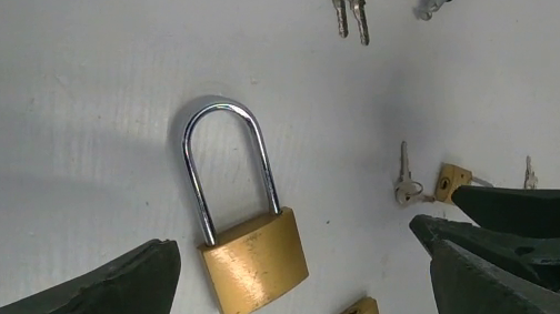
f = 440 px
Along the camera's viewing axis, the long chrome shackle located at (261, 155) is 23 cm out.
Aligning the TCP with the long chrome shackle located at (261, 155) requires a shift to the left.
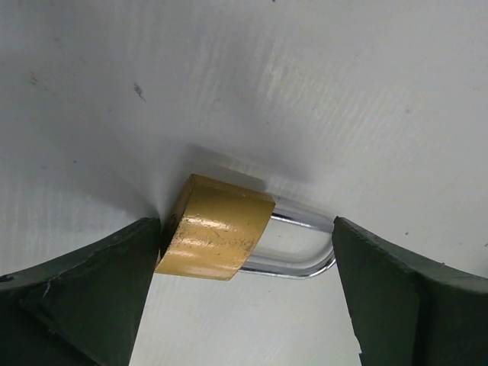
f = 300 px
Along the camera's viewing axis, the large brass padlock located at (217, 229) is 14 cm out.
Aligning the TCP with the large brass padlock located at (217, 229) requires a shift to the left.
